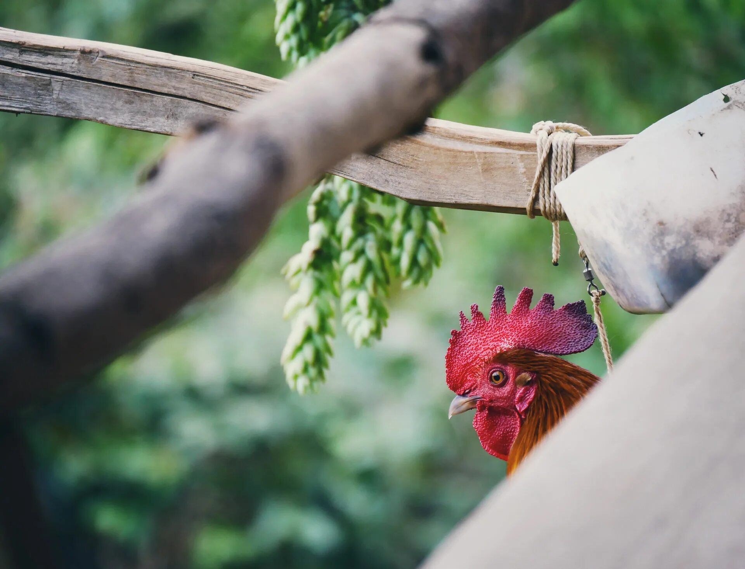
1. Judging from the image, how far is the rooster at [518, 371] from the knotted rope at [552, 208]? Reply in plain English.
Roughly 13.4 cm in a straight line.
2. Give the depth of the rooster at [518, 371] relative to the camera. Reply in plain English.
I'd say 79.3 cm.
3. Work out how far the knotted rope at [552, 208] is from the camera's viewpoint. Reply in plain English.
73.2 cm from the camera.
